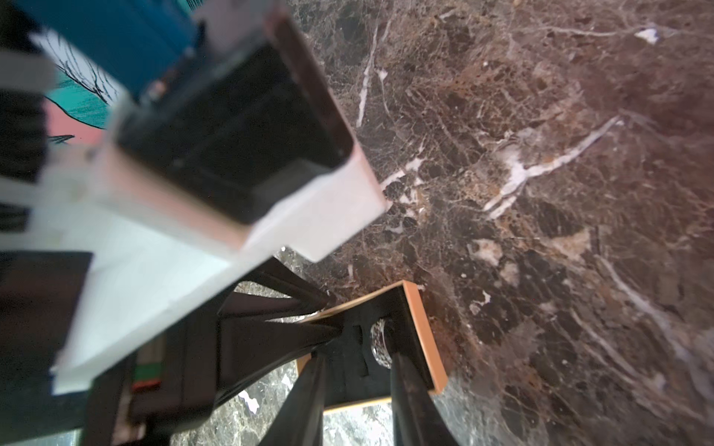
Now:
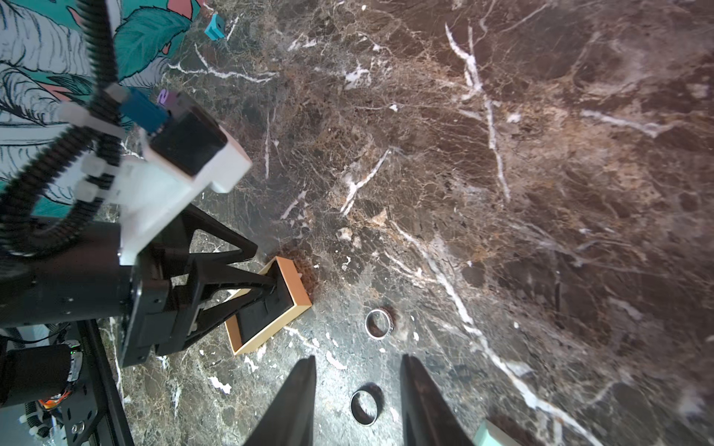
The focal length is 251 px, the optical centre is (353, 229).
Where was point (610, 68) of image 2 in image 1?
out of view
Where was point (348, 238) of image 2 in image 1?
[492, 260]
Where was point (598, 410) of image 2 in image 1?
out of view
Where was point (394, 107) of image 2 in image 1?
[649, 35]
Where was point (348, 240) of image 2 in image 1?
[491, 264]
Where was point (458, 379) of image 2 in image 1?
out of view
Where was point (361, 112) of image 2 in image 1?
[562, 39]
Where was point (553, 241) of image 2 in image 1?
out of view
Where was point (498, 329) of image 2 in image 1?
out of view
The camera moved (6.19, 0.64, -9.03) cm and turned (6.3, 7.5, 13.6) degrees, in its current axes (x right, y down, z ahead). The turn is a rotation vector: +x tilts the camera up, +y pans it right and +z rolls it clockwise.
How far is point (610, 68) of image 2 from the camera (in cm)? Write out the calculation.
Same point in image 1: out of view, so can't triangulate
Depth ≈ 17.1 cm
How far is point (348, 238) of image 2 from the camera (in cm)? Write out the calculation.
Same point in image 1: (492, 260)
Lens distortion: small
With the camera's turn undone = (492, 260) rotated by (-6.3, -7.5, -13.6) degrees = (460, 257)
Disparity in x = 460 − 348 = 112 px
Pixels from centre = 460 − 353 = 107 px
Depth = (focal length × move right − pixels from centre × move ahead) / disparity = (251 × 6.19 − 107 × (-9.03)) / 112 = (1553.69 − (-966.21)) / 112 = 2519.9 / 112 = 22.5 cm
